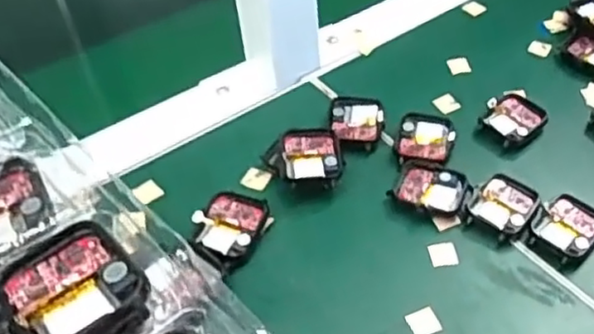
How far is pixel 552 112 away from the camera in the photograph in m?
0.45

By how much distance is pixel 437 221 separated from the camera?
1.270ft

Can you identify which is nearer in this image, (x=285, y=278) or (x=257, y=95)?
(x=285, y=278)

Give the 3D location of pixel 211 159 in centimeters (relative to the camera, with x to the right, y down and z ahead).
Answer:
(-5.3, -0.4, 44.5)

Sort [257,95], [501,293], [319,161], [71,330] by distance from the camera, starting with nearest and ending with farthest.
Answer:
[71,330] < [501,293] < [319,161] < [257,95]

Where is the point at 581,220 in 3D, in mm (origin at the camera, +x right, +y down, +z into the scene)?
(172, 32, 371)

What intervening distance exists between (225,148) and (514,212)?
0.20 meters

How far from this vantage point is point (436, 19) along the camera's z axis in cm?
53.5

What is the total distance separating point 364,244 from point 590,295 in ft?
0.44

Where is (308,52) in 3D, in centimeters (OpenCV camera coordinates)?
(1.1, -8.0, 47.8)

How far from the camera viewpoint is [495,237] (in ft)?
1.23

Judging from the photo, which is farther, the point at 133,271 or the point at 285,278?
the point at 285,278

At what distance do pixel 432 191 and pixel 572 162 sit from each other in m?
0.11

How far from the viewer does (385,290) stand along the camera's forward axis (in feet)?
1.18

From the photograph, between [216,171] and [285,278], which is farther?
[216,171]

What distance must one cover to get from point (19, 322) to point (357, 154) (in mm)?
258

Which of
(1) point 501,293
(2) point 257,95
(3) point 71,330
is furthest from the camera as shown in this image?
(2) point 257,95

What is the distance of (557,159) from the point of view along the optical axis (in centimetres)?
42.1

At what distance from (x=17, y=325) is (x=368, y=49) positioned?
1.197ft

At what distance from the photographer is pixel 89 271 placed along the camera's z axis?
0.716 ft

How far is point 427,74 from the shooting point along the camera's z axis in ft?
1.61

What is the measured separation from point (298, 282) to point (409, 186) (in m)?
0.09

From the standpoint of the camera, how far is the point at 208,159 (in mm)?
445
